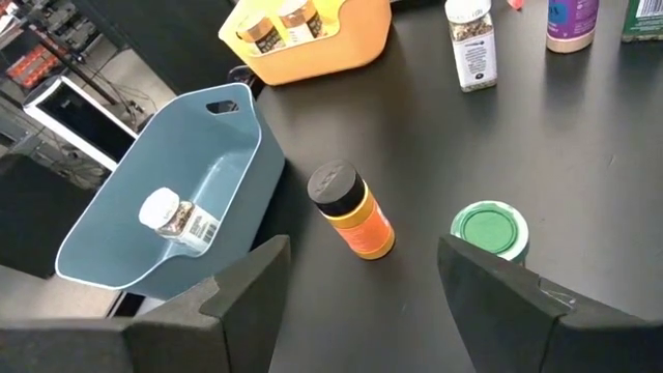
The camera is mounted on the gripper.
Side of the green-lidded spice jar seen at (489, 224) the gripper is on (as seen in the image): left
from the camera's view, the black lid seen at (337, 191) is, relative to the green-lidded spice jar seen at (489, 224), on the left.
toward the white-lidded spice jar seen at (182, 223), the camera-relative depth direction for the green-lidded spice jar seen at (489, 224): farther
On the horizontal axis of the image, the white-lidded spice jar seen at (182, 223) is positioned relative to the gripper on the left.
